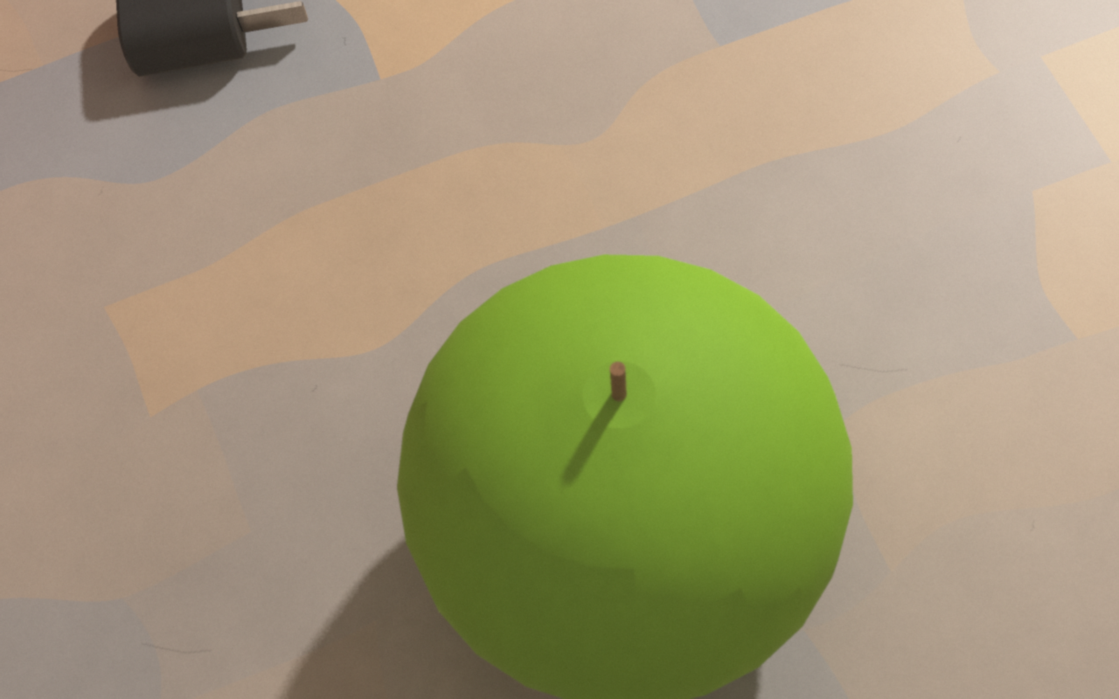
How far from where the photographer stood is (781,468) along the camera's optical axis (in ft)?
0.835

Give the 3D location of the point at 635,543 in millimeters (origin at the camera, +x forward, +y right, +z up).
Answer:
(247, 12, -31)

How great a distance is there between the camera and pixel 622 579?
248 mm

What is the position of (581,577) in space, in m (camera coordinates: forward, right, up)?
(0.249, 0.004, -0.037)

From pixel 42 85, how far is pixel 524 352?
0.186 m

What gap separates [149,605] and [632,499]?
12.7 centimetres

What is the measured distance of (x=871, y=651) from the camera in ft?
1.015

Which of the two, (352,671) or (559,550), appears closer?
(559,550)

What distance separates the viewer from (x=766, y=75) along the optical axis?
371 mm

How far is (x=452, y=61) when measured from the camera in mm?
378

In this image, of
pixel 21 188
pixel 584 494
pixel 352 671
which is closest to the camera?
pixel 584 494

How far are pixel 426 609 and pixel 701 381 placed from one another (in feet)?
0.314

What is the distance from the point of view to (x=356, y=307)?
1.148 ft

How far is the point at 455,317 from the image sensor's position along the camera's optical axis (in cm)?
34.7

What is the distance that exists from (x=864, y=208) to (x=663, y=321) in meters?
0.111

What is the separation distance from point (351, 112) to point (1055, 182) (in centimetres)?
16.7

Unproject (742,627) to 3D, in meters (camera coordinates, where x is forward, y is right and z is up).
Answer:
(0.257, 0.031, -0.047)

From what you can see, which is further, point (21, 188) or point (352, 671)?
point (21, 188)

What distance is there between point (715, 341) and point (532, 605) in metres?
0.054

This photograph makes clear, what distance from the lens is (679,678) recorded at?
10.32 inches

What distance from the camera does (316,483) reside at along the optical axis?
0.332 m

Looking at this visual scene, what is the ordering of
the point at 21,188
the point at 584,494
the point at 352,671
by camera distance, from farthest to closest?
the point at 21,188 > the point at 352,671 > the point at 584,494
